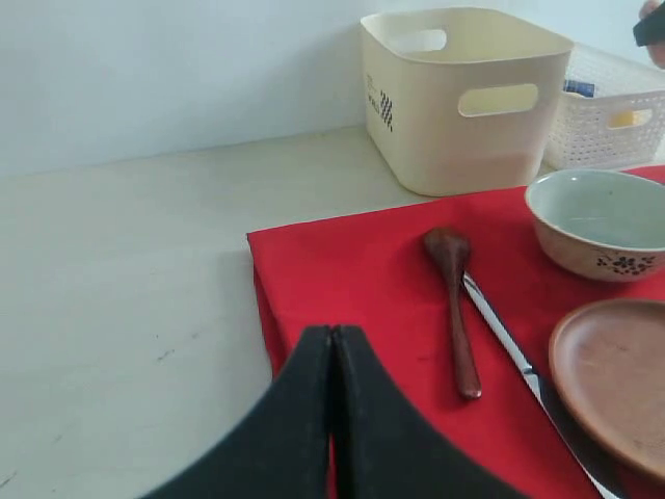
<question>Is the pointing axis of your fingers within 5 cm of the white basket @ [460, 113]? Answer yes or no.</question>
<answer>No</answer>
<question>to point at the silver knife @ [592, 457] how must the gripper move in left right and up down
(in centimetres) Just the number. Positive means right and down.</question>
<answer>(13.8, 14.0)</answer>
<question>Say how far the tool tip is from the spoon @ [449, 248]. (in centimetres) Just the number.</question>
<answer>31.5</answer>
<question>Estimate the left/right move needed to align the gripper with the red cloth @ [358, 269]. (in centimetres) Just the number. Positive means right.</question>
<answer>2.2</answer>
